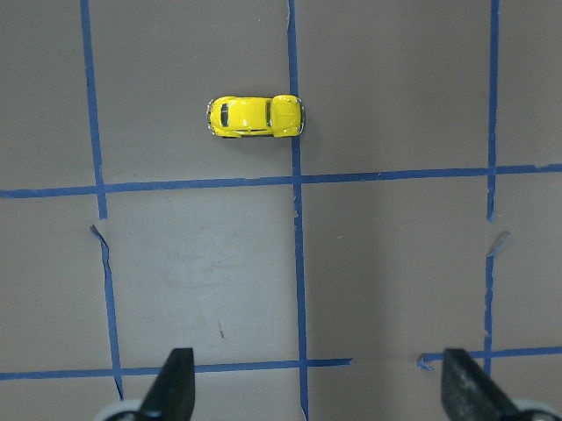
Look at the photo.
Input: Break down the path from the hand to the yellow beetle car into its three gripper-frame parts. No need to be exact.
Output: Left: 7cm, up: 13cm and forward: 31cm
